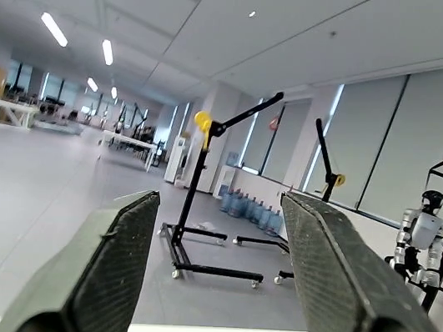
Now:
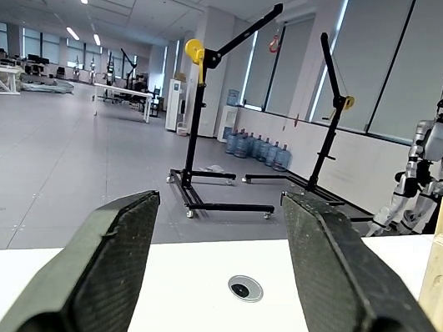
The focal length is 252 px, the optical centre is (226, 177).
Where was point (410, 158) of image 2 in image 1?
[398, 244]
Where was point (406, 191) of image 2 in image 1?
hidden
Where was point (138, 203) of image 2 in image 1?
on the gripper
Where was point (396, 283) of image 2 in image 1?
on the gripper
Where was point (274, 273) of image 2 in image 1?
out of view
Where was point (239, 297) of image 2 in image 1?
out of view
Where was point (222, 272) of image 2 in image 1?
out of view
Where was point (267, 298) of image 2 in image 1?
out of view
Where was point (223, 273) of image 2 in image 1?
out of view
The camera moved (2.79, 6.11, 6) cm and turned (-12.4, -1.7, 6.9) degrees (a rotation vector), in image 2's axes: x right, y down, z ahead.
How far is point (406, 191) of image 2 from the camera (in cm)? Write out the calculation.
Same point in image 1: hidden, so can't triangulate
Estimated depth ≈ 191.5 cm
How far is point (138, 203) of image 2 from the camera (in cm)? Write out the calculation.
Same point in image 1: it moves with the camera, so can't triangulate
Estimated depth ≈ 8.2 cm
